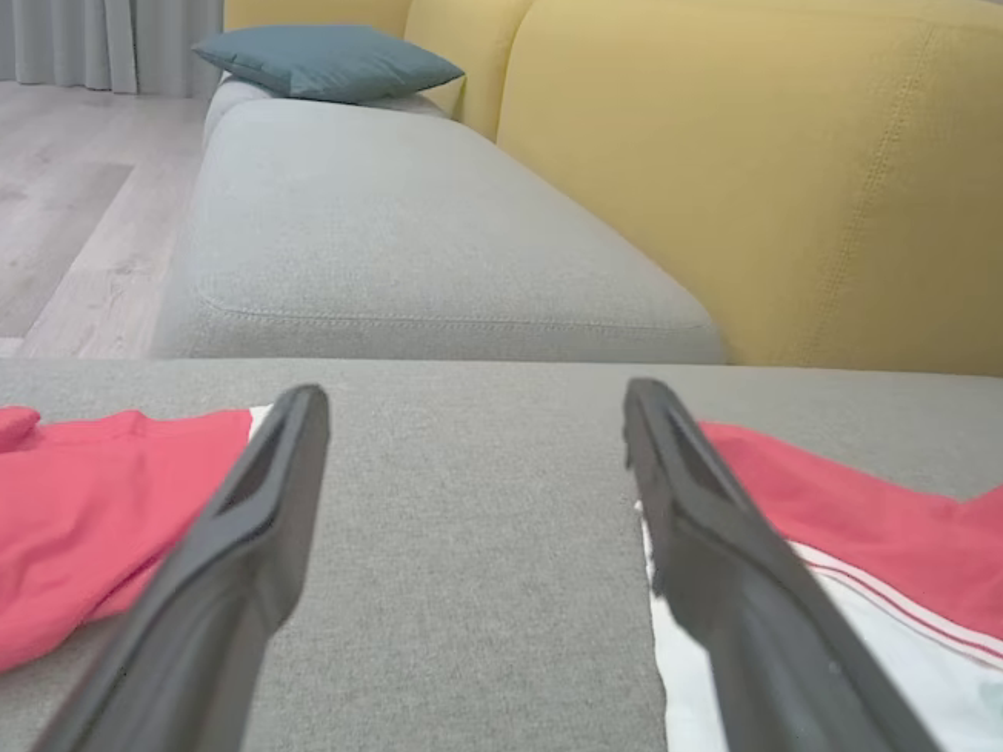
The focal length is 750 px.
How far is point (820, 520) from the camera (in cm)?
34.9
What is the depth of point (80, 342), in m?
1.226
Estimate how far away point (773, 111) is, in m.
0.792
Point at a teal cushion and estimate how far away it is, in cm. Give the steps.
Location: (325, 63)
Edge pixels: (195, 53), (464, 71)
Apparent size = sqrt((464 - 195)^2 + (71 - 53)^2) = 270 px
Real size: about 64.4 cm
Distance = focal length * real size / apparent size = 750 * 64.4 / 270 = 178.9 cm
